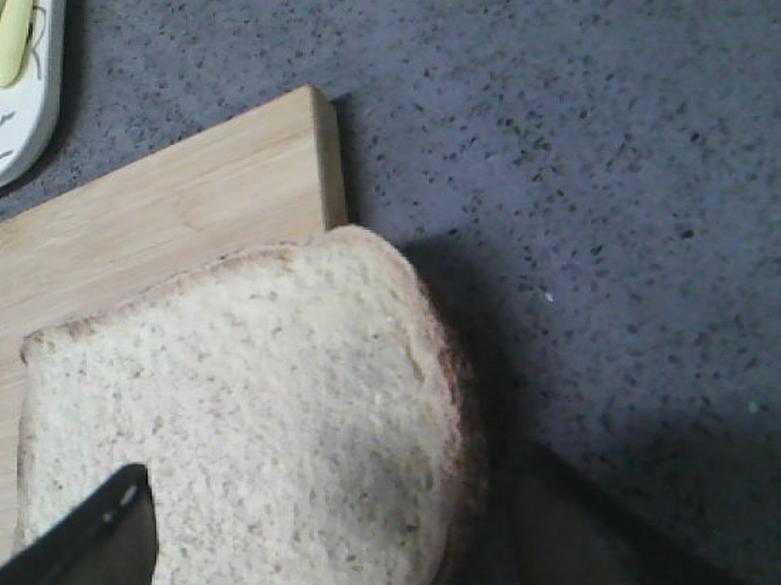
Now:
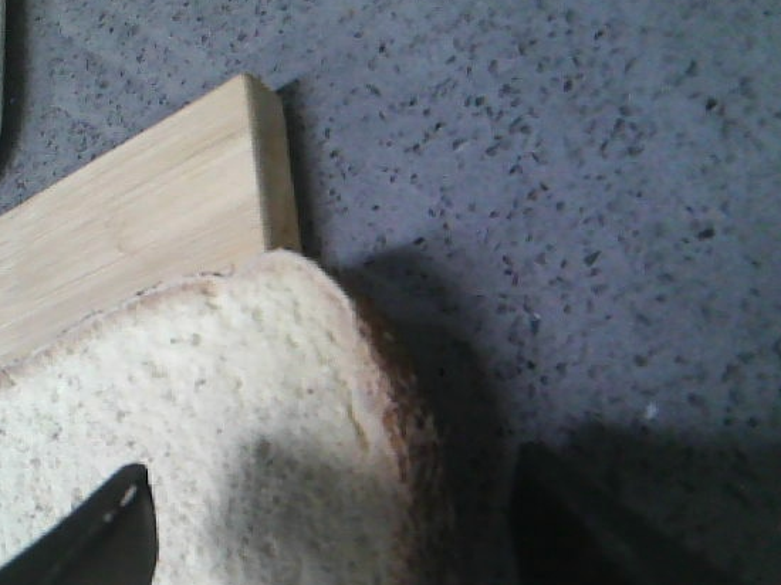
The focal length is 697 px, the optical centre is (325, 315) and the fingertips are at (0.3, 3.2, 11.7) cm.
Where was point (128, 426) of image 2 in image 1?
[209, 365]
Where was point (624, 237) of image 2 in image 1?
[623, 235]
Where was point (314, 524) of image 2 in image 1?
[377, 439]
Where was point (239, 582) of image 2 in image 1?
[310, 485]
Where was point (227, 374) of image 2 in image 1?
[302, 323]
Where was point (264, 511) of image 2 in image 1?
[333, 430]
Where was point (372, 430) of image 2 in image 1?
[428, 366]
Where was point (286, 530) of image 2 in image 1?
[351, 443]
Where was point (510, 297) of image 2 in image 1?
[529, 278]
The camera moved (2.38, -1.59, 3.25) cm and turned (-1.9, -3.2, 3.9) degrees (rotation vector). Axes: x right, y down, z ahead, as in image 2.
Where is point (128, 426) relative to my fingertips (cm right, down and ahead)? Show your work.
In image 1: (209, 365)
Lens distortion: small
With the camera's turn undone = (209, 365) rotated by (1.9, 3.2, -3.9) degrees = (252, 348)
Disparity in x = 252 − 128 = 124 px
Pixels from centre = 252 − 325 = -73 px
Depth = (focal length × move right − pixels from centre × move ahead) ÷ disparity = (697 × 2.38 − (-73) × 3.25) ÷ 124 = (1658.86 − (-237.25)) ÷ 124 = 1896.11 ÷ 124 = 15.3 cm
Right of the camera = (x − centre x) × depth ÷ focal length = (128 − 325) × 15.3 ÷ 697 = -4.3 cm
Down from the camera = (y − centre y) × depth ÷ focal length = (426 − 315) × 15.3 ÷ 697 = 2.4 cm
From the fingertips = (right, down, depth) − fingertips = (-4.3, 2.4, 15.3) − (0.3, 3.2, 11.7) = (-4.6, -0.8, 3.6) cm
Between the fingers? no
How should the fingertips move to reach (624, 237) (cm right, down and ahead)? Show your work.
In image 1: (623, 235)
Lens distortion: small
With the camera's turn undone = (623, 235) rotated by (1.9, 3.2, -3.9) degrees = (665, 187)
Disparity in y = 187 − 237 = -50 px
Pixels from centre = 187 − 315 = -128 px
Depth = (focal length × move down − pixels from centre × move ahead) ÷ disparity = (697 × (-1.59) − (-128) × 3.25) ÷ (-50) = (-1108.23 − (-416)) ÷ (-50) = -692.23 ÷ (-50) = 13.8 cm
Right of the camera = (x − centre x) × depth ÷ focal length = (624 − 325) × 13.8 ÷ 697 = 5.9 cm
Down from the camera = (y − centre y) × depth ÷ focal length = (237 − 315) × 13.8 ÷ 697 = -1.5 cm
From the fingertips = (right, down, depth) − fingertips = (5.9, -1.5, 13.8) − (0.3, 3.2, 11.7) = (5.6, -4.7, 2.1) cm
Between the fingers? no
